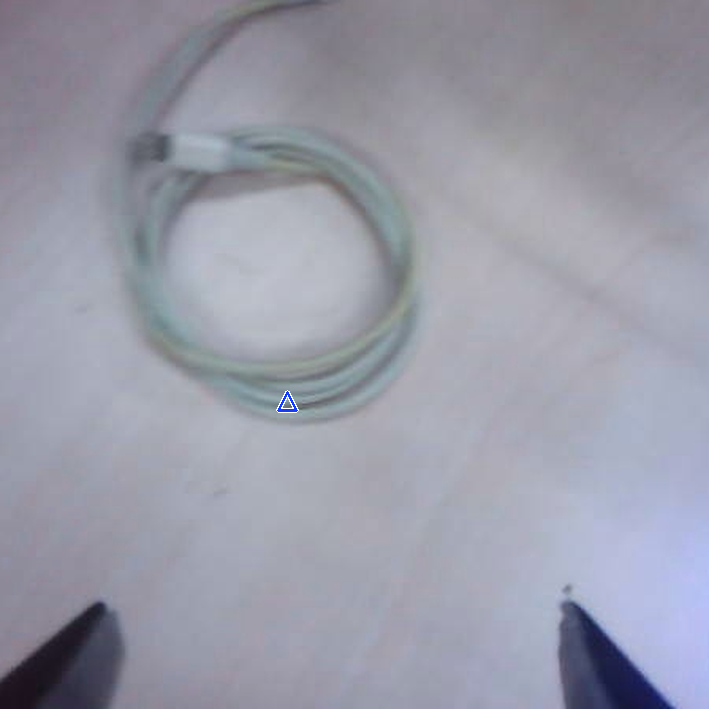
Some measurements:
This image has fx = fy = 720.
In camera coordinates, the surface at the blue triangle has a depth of 19.6 cm.
